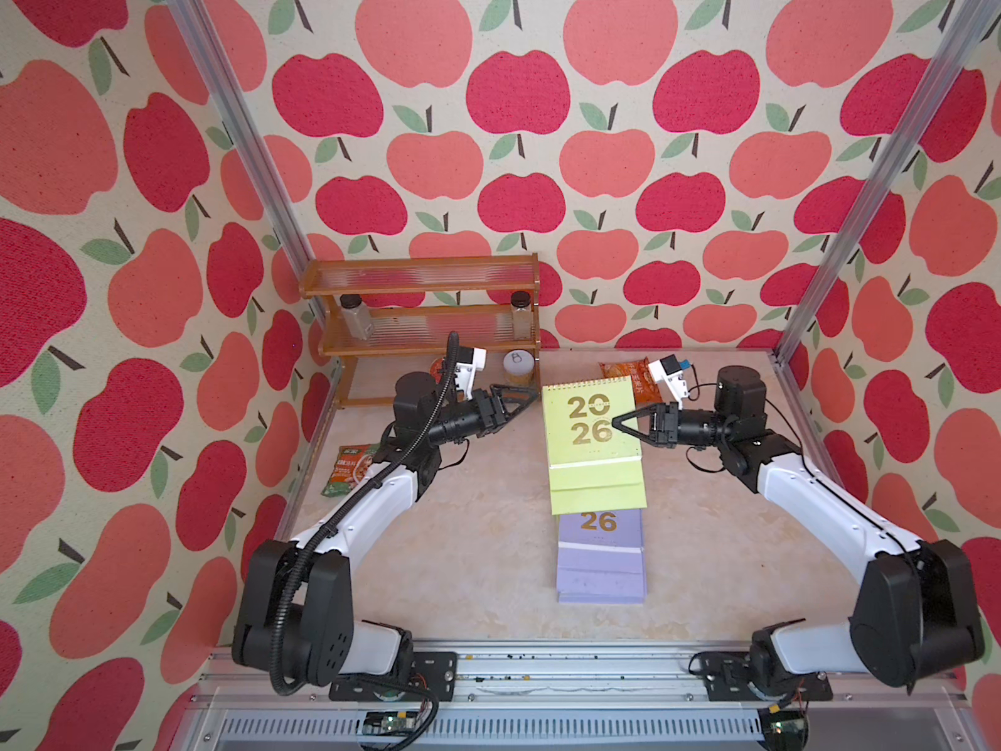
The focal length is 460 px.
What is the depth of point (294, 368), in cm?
103.2
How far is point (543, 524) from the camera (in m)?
0.928
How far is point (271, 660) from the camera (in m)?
0.402
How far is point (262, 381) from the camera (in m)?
0.906
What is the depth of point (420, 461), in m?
0.631
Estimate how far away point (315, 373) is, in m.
1.144
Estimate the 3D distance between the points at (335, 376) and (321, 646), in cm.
93.1
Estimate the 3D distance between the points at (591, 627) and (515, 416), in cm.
40.9
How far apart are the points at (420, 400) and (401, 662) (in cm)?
38.1
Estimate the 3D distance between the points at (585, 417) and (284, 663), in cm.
50.6
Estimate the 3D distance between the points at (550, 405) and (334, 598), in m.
0.437
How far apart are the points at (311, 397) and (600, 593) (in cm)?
78.8
